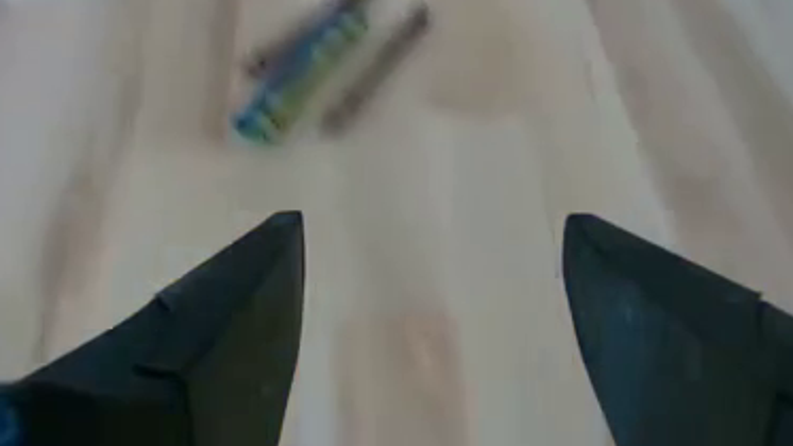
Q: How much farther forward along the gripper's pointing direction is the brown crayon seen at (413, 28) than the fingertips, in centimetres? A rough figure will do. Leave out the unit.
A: 24
